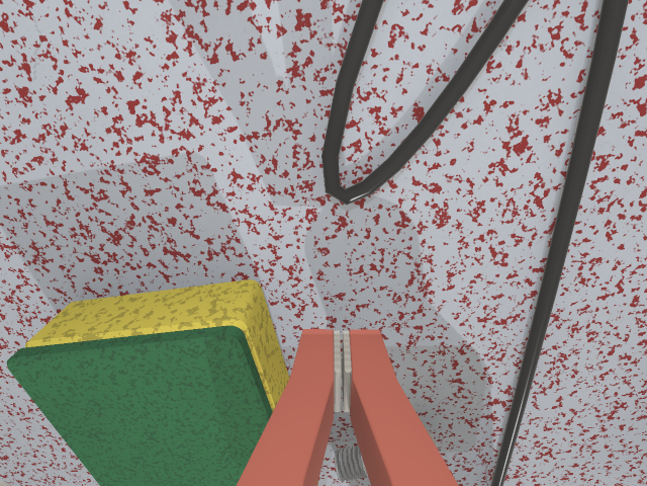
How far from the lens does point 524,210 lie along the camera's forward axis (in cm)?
10.7

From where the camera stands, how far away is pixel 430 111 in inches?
3.66

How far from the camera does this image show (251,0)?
0.285 ft

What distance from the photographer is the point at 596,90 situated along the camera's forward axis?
8.8 cm

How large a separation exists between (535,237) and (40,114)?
0.15 metres

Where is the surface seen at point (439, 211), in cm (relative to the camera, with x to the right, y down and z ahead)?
(3.5, -1.0, 10.9)

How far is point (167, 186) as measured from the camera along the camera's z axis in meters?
0.11

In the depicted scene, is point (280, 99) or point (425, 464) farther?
point (280, 99)

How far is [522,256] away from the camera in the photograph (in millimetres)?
115

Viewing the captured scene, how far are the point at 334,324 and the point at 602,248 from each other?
8.8cm

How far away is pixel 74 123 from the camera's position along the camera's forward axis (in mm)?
103

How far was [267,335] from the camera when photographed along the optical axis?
0.402 feet

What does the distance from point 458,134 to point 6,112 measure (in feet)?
0.41

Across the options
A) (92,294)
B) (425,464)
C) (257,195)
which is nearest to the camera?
(425,464)

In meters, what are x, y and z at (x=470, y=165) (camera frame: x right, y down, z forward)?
(0.041, -0.022, 0.102)

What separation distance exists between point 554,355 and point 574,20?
107 millimetres

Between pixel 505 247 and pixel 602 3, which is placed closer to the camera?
pixel 602 3
